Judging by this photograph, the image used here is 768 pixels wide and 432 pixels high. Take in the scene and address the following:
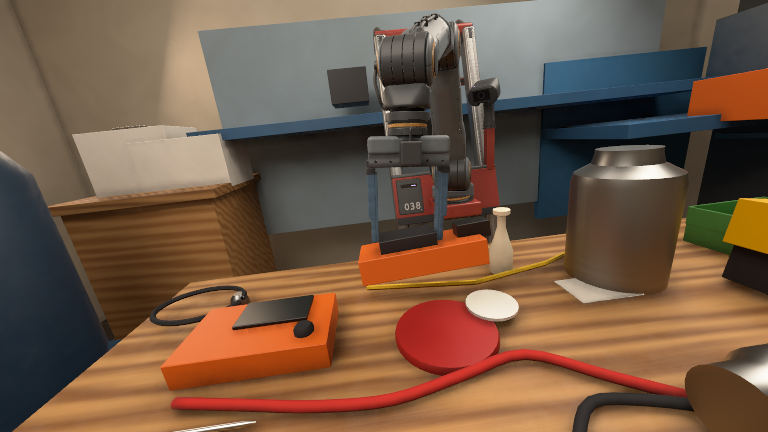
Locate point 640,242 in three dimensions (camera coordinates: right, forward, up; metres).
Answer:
(0.499, 0.536, -0.052)

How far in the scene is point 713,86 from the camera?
3.864ft

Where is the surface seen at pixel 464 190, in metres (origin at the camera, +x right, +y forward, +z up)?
(0.302, 1.032, 0.096)

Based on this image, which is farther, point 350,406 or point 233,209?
point 233,209

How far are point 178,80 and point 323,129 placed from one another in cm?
147.4

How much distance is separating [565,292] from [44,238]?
1.30 meters

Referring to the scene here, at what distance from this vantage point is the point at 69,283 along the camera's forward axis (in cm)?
77.1

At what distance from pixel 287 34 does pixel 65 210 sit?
1.27 m

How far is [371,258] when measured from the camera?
18.41 inches

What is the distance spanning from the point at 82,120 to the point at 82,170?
0.37 metres

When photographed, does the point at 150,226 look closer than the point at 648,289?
No

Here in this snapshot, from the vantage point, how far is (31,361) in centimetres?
67.6

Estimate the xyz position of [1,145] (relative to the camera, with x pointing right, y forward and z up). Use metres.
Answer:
(-2.277, 1.639, 0.420)

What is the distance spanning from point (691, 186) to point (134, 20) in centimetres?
438.3

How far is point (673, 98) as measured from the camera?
1.71 m

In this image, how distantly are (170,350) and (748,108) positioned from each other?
205.5cm

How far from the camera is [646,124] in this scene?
1.15 metres

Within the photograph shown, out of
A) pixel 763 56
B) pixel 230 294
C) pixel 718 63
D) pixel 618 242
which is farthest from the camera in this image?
pixel 718 63

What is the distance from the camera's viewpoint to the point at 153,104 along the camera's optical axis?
198.7cm

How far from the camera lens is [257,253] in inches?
61.93

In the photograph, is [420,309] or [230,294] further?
[230,294]

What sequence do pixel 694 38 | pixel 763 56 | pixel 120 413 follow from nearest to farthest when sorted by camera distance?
pixel 120 413
pixel 763 56
pixel 694 38

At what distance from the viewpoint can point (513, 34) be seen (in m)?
1.55
